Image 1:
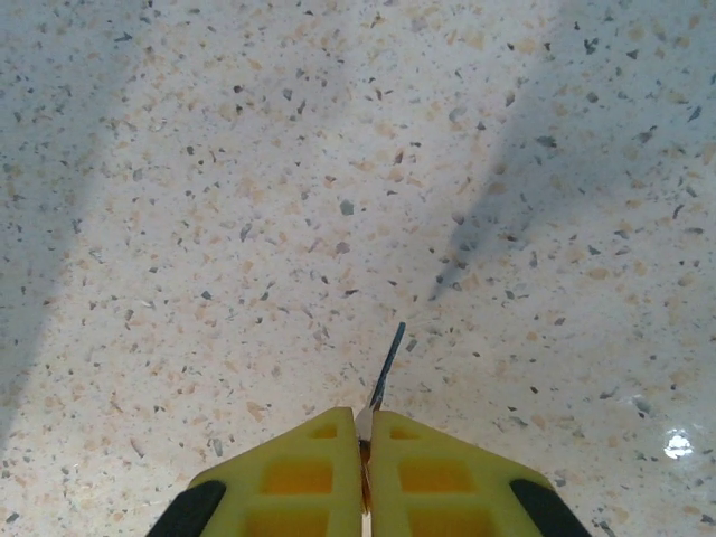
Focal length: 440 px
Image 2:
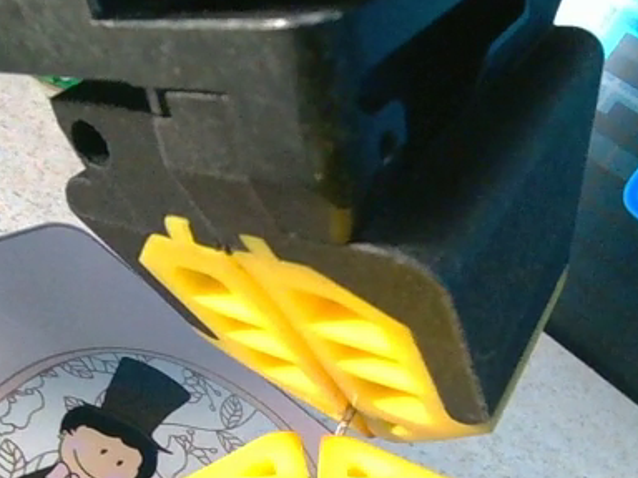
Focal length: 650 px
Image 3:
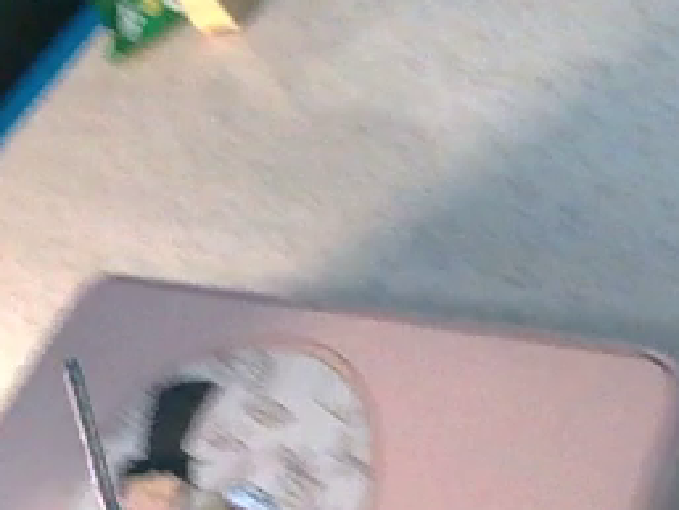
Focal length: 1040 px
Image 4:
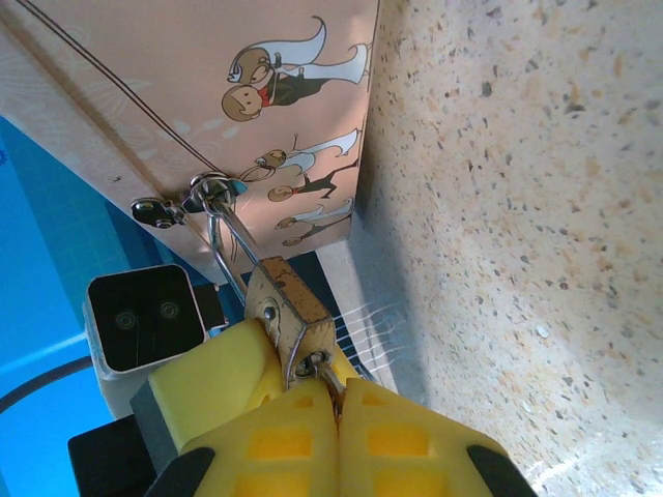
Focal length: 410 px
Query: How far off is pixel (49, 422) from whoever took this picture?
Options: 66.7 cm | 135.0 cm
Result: 66.7 cm
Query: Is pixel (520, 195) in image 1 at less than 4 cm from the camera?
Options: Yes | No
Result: No
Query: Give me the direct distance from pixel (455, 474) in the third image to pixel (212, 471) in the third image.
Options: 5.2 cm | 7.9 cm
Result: 7.9 cm
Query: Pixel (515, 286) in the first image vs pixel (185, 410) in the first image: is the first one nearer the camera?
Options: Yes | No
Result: Yes
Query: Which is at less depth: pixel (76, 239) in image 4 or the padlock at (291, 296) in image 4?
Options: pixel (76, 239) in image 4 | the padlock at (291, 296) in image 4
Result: the padlock at (291, 296) in image 4
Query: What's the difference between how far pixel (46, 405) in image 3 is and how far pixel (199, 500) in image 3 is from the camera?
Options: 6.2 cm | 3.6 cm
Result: 6.2 cm
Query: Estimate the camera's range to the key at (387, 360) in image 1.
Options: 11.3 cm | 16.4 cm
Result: 11.3 cm
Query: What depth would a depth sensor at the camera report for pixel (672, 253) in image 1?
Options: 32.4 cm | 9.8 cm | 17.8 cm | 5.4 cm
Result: 9.8 cm
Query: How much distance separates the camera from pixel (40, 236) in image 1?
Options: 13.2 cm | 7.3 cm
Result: 13.2 cm
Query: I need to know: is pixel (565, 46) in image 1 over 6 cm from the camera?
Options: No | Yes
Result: Yes
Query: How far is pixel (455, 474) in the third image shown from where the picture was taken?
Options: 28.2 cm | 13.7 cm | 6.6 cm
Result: 28.2 cm
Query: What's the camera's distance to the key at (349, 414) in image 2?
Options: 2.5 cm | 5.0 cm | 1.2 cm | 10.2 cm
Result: 10.2 cm
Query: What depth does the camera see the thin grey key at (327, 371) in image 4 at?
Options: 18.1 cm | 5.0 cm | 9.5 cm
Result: 9.5 cm
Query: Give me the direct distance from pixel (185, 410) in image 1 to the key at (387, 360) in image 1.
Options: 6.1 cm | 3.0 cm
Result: 6.1 cm
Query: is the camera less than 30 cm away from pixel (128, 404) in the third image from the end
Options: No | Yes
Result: Yes
